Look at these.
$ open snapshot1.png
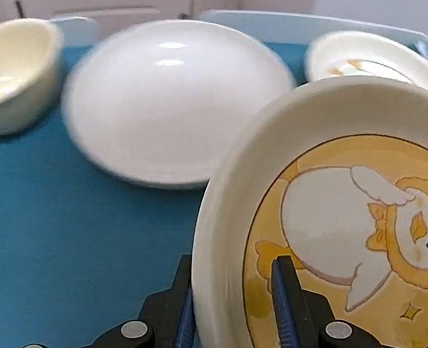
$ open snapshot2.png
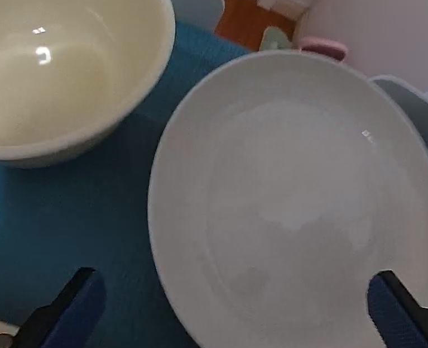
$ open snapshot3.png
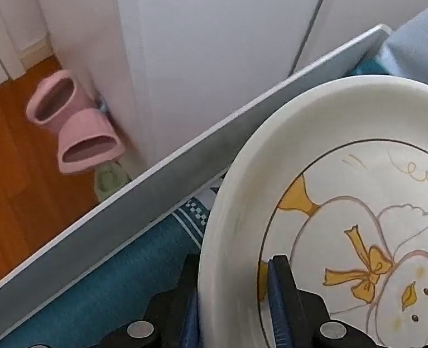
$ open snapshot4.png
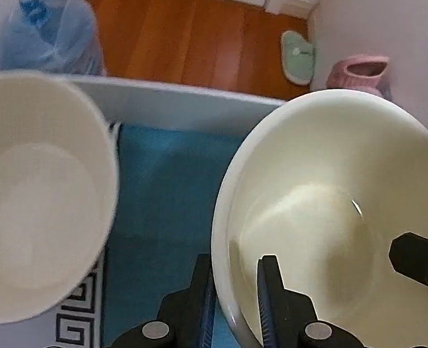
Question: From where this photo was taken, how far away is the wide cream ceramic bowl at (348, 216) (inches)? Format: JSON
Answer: {"value_in": 6.4}

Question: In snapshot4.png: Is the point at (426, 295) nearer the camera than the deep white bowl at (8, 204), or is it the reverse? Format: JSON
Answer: {"value": "point at (426, 295)"}

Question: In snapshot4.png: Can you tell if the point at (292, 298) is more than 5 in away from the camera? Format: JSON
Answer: {"value": false}

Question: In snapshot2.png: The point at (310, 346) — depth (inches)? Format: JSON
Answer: {"value_in": 6.1}

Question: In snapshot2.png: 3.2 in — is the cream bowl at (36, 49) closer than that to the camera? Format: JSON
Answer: {"value": false}

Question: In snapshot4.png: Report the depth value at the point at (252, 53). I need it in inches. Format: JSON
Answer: {"value_in": 44.8}

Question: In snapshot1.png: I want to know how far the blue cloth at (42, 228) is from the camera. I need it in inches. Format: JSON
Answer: {"value_in": 8.4}

